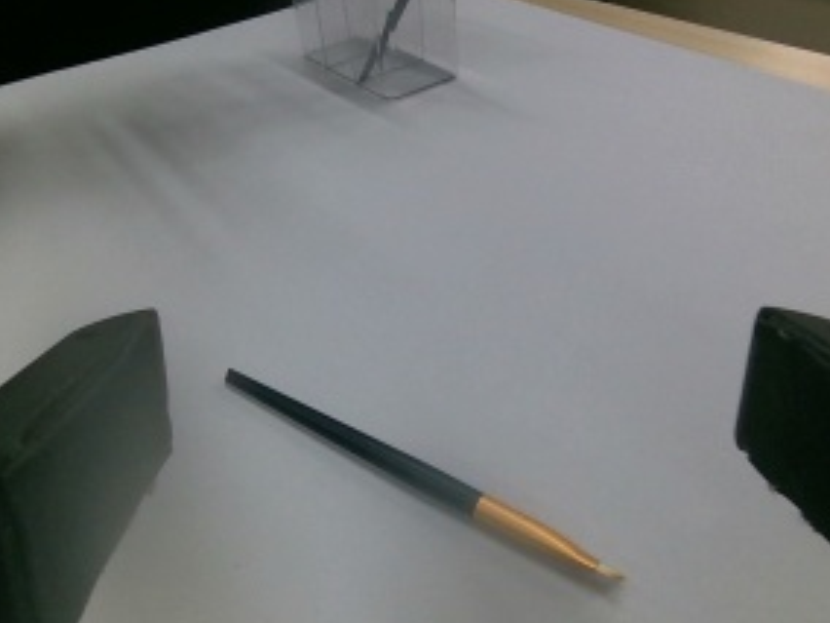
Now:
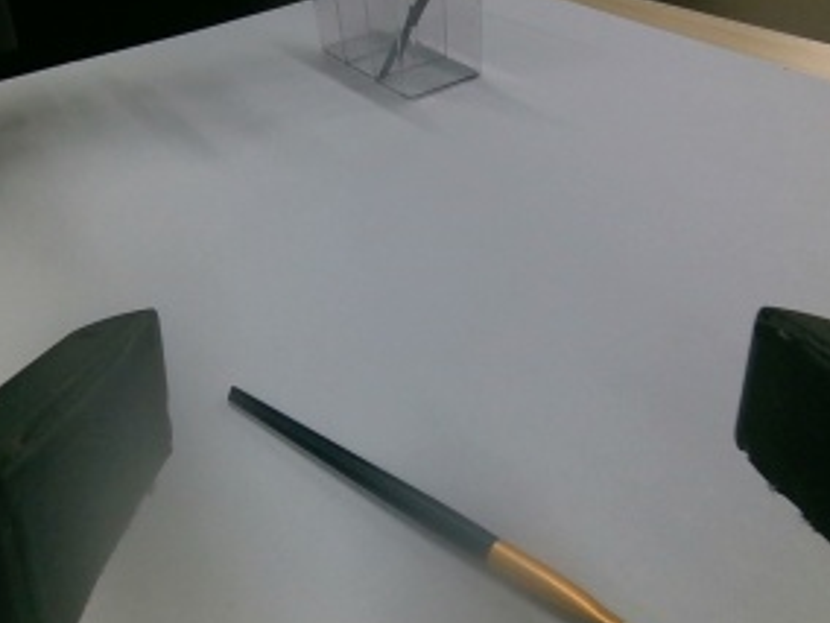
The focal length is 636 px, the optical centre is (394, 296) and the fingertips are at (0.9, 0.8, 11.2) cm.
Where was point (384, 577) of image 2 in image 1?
[379, 535]
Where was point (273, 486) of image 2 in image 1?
[271, 459]
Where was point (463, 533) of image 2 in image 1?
[451, 492]
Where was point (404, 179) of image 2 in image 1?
[387, 176]
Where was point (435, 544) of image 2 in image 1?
[426, 504]
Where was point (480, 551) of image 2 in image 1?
[467, 507]
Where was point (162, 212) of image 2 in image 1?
[153, 212]
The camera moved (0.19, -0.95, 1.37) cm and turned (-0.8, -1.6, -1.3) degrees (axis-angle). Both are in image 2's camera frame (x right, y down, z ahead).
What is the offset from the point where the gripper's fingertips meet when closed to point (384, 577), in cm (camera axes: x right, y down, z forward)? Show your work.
Same point in image 1: (379, 535)
Lens distortion: small
Corrected for the turn = (379, 535) rotated by (0.8, 1.6, 1.3) degrees = (392, 525)
Shift in y = 525 − 577 = -52 px
Pixels from centre = 525 − 296 = 229 px
Depth = (focal length × move down − pixels from centre × move ahead) ÷ shift = (636 × (-0.95) − 229 × 1.37) ÷ (-52) = (-604.2 − 313.73) ÷ (-52) = -917.93 ÷ (-52) = 17.7 cm
Right of the camera = (x − centre x) × depth ÷ focal length = (384 − 394) × 17.7 ÷ 636 = -0.3 cm
Down from the camera = (y − centre y) × depth ÷ focal length = (577 − 296) × 17.7 ÷ 636 = 7.8 cm
From the fingertips = (right, down, depth) − fingertips = (-0.3, 7.8, 17.7) − (0.9, 0.8, 11.2) = (-1.2, 7.0, 6.5) cm
Between the fingers? no
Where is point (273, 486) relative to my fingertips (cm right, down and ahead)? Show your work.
Same point in image 1: (271, 459)
Lens distortion: small
Corrected for the turn = (271, 459) rotated by (0.8, 1.6, 1.3) degrees = (286, 446)
Shift in y = 446 − 486 = -40 px
Pixels from centre = 446 − 296 = 150 px
Depth = (focal length × move down − pixels from centre × move ahead) ÷ shift = (636 × (-0.95) − 150 × 1.37) ÷ (-40) = (-604.2 − 205.5) ÷ (-40) = -809.7 ÷ (-40) = 20.2 cm
Right of the camera = (x − centre x) × depth ÷ focal length = (273 − 394) × 20.2 ÷ 636 = -3.8 cm
Down from the camera = (y − centre y) × depth ÷ focal length = (486 − 296) × 20.2 ÷ 636 = 6.0 cm
From the fingertips = (right, down, depth) − fingertips = (-3.8, 6.0, 20.2) − (0.9, 0.8, 11.2) = (-4.7, 5.2, 9.0) cm
Between the fingers? no
